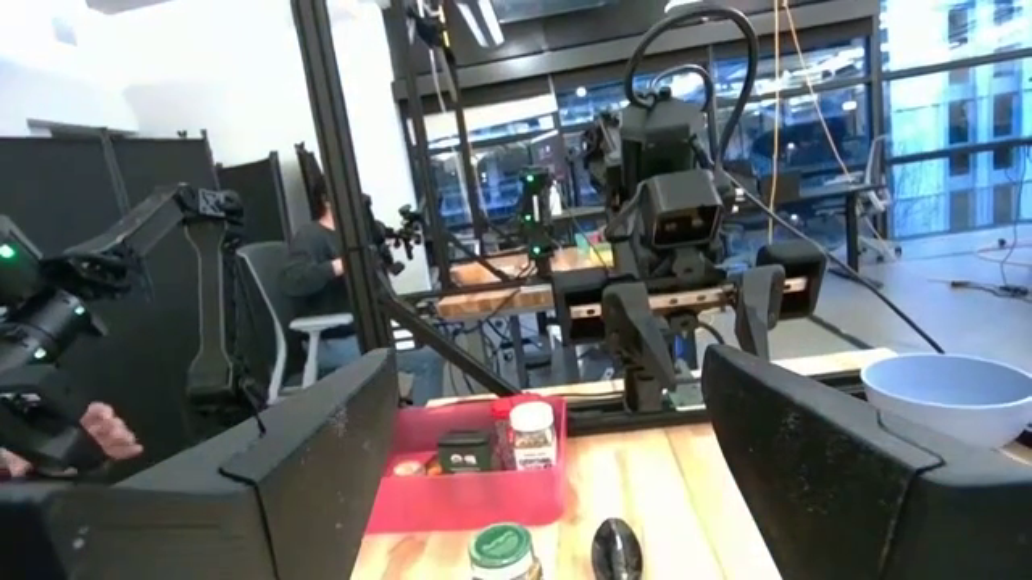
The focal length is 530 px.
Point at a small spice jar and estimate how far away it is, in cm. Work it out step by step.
Position in the image: (532, 418)
Endpoints: (530, 401), (536, 467)
Apparent span = √((536 − 530)² + (467 − 401)²) = 66 px
Real span ≈ 6.8 cm
Distance from the camera = focal length × real span ÷ apparent span = 530 × 6.8 ÷ 66 = 54.6 cm
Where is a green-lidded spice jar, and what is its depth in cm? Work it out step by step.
Position in the image: (510, 553)
Endpoints: (470, 551), (532, 551)
Apparent span = 532 − 470 = 62 px
Real span ≈ 4.2 cm
Distance from the camera = focal length × real span ÷ apparent span = 530 × 4.2 ÷ 62 = 35.9 cm
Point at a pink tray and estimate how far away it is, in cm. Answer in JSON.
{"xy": [468, 500], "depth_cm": 54.0}
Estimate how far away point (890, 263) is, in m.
4.490
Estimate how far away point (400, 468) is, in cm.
57.3
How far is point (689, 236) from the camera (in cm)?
37.3
